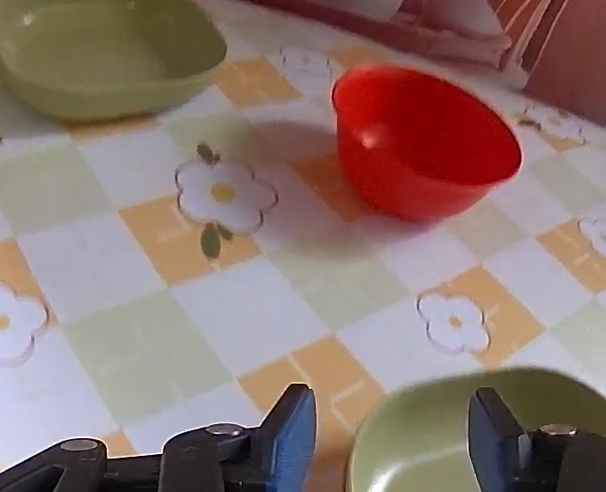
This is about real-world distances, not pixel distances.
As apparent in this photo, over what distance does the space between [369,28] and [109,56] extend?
29.0 centimetres

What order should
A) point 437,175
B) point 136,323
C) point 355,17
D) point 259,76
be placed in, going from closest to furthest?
point 136,323 → point 437,175 → point 259,76 → point 355,17

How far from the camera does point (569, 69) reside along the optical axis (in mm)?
652

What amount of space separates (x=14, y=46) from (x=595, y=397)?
0.38 m

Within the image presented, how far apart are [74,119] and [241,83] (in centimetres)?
12.3

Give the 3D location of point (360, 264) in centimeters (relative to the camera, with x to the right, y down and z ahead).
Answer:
(3.0, 1.0, 34.1)

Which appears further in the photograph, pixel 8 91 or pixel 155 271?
pixel 8 91

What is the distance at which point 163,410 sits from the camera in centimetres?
25.4

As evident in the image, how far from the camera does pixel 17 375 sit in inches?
9.63

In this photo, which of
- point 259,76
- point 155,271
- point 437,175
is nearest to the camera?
point 155,271

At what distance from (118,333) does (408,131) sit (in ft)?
0.75

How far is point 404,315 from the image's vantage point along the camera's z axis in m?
0.32

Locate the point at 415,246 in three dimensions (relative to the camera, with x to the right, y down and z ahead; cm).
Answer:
(6.2, 0.0, 36.3)

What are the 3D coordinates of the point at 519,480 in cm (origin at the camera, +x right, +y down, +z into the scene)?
(3.4, 3.8, 9.8)

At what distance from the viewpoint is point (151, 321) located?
28.3cm

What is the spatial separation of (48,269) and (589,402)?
24.7cm

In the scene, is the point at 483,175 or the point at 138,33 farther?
the point at 138,33

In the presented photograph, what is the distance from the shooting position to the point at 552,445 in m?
0.10

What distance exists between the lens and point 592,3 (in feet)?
1.94

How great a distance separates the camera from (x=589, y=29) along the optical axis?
61.5 cm

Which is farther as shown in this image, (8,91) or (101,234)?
(8,91)

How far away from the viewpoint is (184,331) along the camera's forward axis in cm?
28.4
